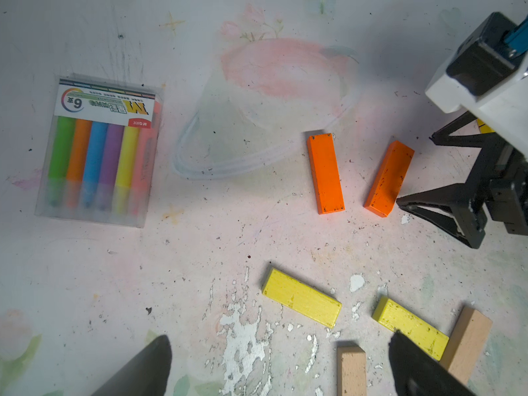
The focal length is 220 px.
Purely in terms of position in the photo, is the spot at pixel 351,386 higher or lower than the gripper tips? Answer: lower
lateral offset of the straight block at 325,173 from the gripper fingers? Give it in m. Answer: right by 0.054
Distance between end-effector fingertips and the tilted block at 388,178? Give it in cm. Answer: 23.7
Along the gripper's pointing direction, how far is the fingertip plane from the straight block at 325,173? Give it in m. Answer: 0.189
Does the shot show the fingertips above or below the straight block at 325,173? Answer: below
